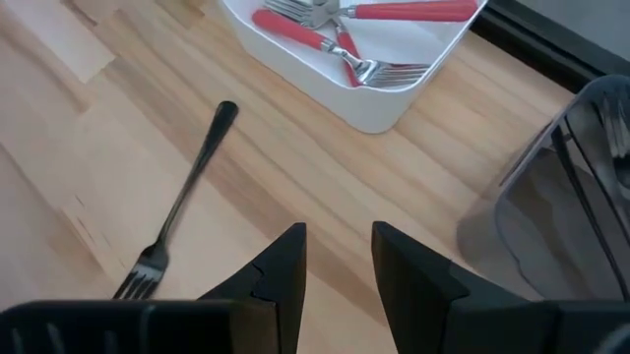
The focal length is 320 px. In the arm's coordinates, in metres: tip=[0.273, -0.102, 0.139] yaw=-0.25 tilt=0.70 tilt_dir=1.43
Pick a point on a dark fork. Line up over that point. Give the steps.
Dark fork: at (145, 275)
Where the gripper would land: (343, 265)
Error right in the picture ≈ -0.156 m
Error up in the picture ≈ -0.009 m
Picture right, in the arm's axes = (cos(yaw), sin(yaw)) = (cos(-0.25), sin(-0.25)) = (0.969, -0.247)
Picture up, in the arm's axes = (-sin(yaw), cos(yaw)) = (0.247, 0.969)
Move = error right × picture right + error up × picture up = -0.156 × (0.969, -0.247) + (-0.009) × (0.247, 0.969) = (-0.153, 0.030) m
Goal = tip + move = (0.273, -0.102) + (-0.153, 0.030) = (0.120, -0.072) m
Length of the move = √((-0.153)² + 0.030²) = 0.156 m
Lined up already (within 0.02 m)? 0.156 ≥ 0.02, so no
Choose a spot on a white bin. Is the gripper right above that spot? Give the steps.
White bin: at (401, 42)
Where the gripper would land: (343, 265)
Error right in the picture ≈ 0.059 m
Error up in the picture ≈ 0.204 m
Picture right, in the arm's axes = (cos(yaw), sin(yaw)) = (cos(-0.25), sin(-0.25)) = (0.969, -0.247)
Picture up, in the arm's axes = (-sin(yaw), cos(yaw)) = (0.247, 0.969)
Move = error right × picture right + error up × picture up = 0.059 × (0.969, -0.247) + 0.204 × (0.247, 0.969) = (0.108, 0.183) m
Goal = tip + move = (0.273, -0.102) + (0.108, 0.183) = (0.381, 0.081) m
Length of the move = √(0.108² + 0.183²) = 0.212 m
Lined up (within 0.02 m)? 0.212 ≥ 0.02, so no
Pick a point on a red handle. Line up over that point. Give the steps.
Red handle: at (268, 20)
Where the gripper would land: (343, 265)
Error right in the picture ≈ -0.067 m
Error up in the picture ≈ 0.229 m
Picture right, in the arm's axes = (cos(yaw), sin(yaw)) = (cos(-0.25), sin(-0.25)) = (0.969, -0.247)
Picture up, in the arm's axes = (-sin(yaw), cos(yaw)) = (0.247, 0.969)
Move = error right × picture right + error up × picture up = -0.067 × (0.969, -0.247) + 0.229 × (0.247, 0.969) = (-0.008, 0.238) m
Goal = tip + move = (0.273, -0.102) + (-0.008, 0.238) = (0.265, 0.136) m
Length of the move = √((-0.008)² + 0.238²) = 0.238 m
Lined up already (within 0.02 m)? 0.238 ≥ 0.02, so no
